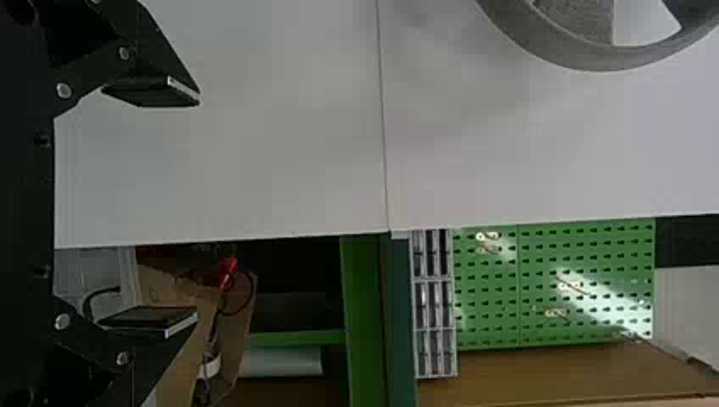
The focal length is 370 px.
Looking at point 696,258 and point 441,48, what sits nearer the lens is point 441,48.
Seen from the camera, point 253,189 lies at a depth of 41.8 cm.
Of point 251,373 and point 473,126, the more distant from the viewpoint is point 251,373.
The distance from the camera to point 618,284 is 128.9 cm.
